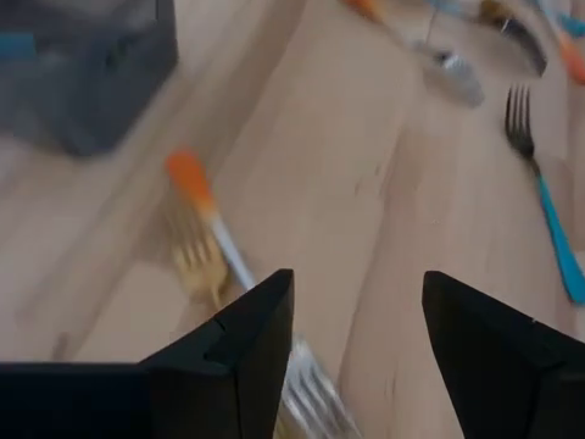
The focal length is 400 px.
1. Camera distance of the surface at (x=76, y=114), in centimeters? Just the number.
23.1
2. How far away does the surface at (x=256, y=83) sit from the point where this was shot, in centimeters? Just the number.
30.9
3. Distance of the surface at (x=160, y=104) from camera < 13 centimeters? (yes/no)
No.
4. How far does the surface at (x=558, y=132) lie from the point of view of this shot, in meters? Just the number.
0.308
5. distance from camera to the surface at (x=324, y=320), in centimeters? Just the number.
22.9
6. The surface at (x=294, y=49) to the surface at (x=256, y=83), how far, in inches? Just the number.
2.0
